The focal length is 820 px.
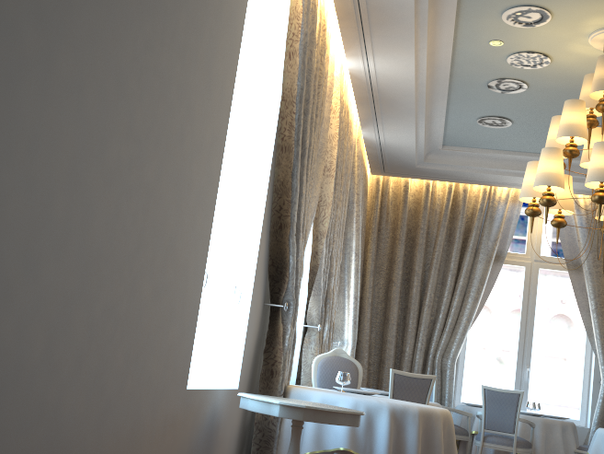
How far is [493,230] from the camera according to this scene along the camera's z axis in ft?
40.0

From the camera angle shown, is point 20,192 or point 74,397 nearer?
point 20,192

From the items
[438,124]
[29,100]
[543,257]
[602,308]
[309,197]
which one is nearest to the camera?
[29,100]

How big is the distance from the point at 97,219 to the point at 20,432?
0.84 m

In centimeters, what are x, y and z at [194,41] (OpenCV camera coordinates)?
(-54, -92, 403)

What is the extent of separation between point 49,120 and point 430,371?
9942mm

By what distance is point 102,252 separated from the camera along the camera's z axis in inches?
125

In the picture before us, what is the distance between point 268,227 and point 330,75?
2.34 metres

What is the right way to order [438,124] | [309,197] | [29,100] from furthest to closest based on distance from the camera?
[438,124] > [309,197] > [29,100]

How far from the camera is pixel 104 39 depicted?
9.75 ft

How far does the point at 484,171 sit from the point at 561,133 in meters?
4.61

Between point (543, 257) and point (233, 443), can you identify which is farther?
point (543, 257)

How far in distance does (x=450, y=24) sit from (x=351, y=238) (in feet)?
12.8

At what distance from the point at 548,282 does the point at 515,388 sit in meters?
7.04

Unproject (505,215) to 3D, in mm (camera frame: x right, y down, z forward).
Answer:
(2999, -164, 12254)

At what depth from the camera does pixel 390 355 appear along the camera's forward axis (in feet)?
39.3

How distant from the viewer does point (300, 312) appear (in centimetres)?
881

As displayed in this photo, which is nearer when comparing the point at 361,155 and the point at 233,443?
the point at 233,443

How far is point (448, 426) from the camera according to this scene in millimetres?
6455

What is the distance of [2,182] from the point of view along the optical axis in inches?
93.4

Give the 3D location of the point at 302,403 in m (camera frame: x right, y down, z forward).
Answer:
(0.00, 1.10, 5.11)

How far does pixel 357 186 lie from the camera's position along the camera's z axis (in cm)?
1082

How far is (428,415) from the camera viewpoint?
20.4ft
